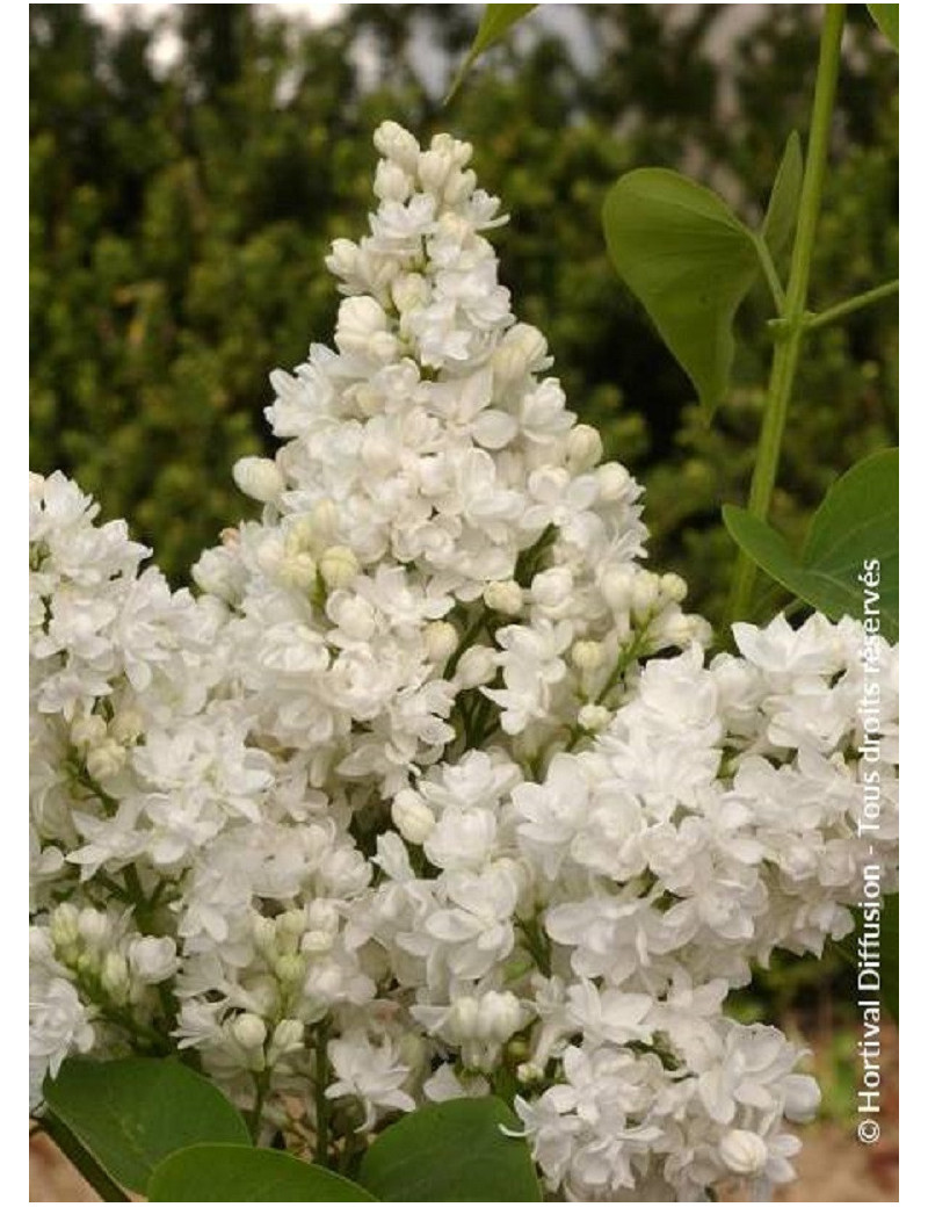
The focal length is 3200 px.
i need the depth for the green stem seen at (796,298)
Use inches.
28.9 inches.
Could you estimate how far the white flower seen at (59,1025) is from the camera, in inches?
25.6 inches.
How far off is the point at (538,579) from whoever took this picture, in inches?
26.5 inches.
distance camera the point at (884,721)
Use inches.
25.5 inches.
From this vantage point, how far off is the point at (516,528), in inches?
26.7 inches.
